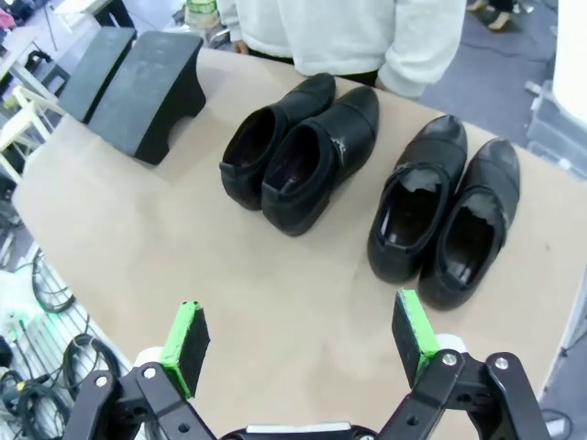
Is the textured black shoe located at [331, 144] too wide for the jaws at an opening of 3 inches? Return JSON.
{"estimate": true}
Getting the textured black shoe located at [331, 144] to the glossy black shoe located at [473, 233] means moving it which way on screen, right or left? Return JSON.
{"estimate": "right"}
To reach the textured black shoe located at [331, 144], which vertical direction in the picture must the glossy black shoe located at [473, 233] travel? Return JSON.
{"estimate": "up"}
